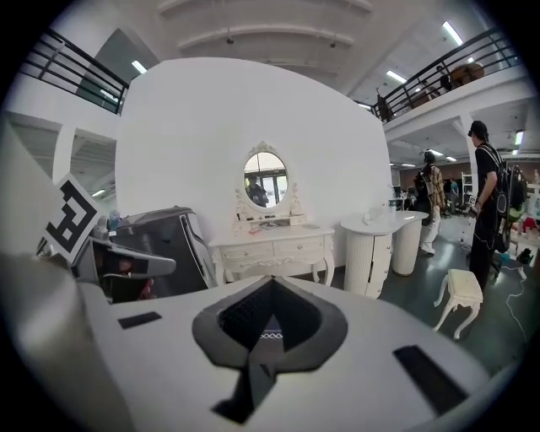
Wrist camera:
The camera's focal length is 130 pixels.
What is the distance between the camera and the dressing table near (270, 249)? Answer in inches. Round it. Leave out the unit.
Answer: 37
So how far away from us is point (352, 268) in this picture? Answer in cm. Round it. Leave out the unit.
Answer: 104
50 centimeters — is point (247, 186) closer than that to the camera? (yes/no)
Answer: No.
